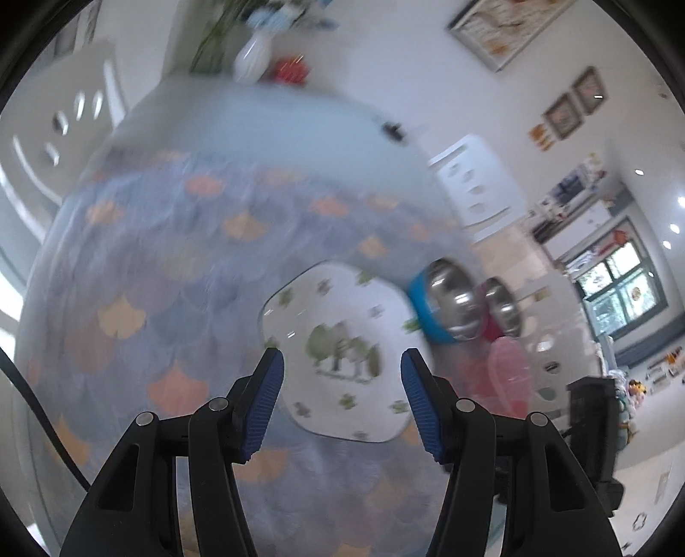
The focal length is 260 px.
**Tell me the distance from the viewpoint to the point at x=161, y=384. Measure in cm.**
The camera is 18.1 centimetres from the point at x=161, y=384.

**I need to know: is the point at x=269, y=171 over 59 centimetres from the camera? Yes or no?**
No.

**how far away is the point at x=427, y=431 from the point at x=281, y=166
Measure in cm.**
Approximately 42.1 centimetres.

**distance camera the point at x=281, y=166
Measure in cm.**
It's about 39.4 centimetres away.

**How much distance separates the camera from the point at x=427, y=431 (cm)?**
That's 7.7 centimetres.

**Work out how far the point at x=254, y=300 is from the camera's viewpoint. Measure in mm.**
Looks like 264 millimetres.

